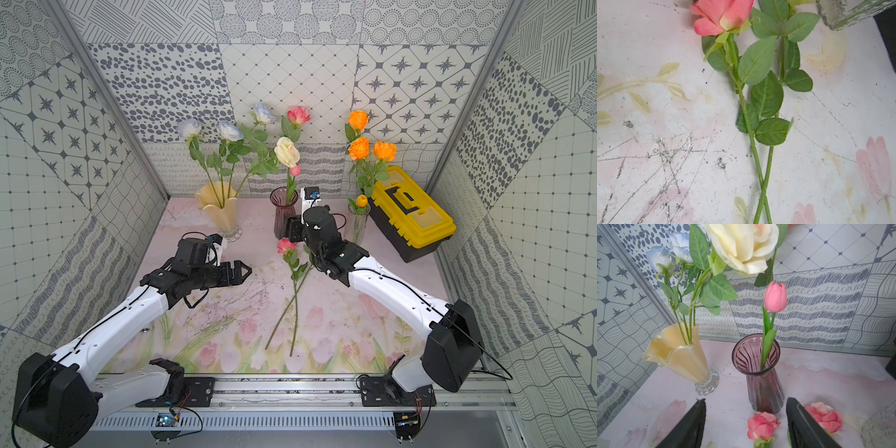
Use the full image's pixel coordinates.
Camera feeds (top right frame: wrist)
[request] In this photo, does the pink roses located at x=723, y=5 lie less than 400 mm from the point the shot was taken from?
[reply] Yes.
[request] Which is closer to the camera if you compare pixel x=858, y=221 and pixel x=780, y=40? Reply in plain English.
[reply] pixel x=780, y=40
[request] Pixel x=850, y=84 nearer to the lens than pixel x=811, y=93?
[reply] No.
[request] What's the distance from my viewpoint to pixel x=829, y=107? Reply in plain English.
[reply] Close to 427 mm.
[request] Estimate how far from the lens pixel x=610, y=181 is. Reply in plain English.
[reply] That's 193 mm.
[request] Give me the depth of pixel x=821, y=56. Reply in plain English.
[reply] That's 434 mm.
